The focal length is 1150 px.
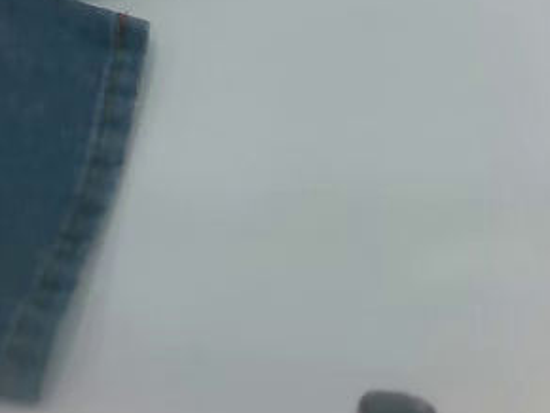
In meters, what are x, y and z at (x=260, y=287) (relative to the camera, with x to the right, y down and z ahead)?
(-0.006, 0.032, 0.464)

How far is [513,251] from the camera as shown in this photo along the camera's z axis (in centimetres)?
47.5

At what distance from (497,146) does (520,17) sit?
0.247 ft

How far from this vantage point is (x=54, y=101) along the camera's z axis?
50.5cm

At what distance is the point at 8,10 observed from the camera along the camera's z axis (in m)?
0.527

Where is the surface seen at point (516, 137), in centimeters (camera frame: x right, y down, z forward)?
(10.4, -3.0, 50.4)

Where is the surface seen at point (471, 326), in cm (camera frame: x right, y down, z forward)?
(7.6, 4.7, 45.7)

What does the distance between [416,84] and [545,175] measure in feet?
0.228

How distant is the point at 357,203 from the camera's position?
485 millimetres

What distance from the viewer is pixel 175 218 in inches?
18.86

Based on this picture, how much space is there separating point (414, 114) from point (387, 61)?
0.032m

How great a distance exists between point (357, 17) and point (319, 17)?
1.8cm

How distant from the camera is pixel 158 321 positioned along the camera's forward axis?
45.5 centimetres

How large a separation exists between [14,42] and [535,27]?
0.785 feet

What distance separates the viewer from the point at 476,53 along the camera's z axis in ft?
1.733

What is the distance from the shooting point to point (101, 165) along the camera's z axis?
49.0cm

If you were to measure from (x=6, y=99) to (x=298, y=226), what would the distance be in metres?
0.143

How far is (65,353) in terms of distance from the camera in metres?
0.446
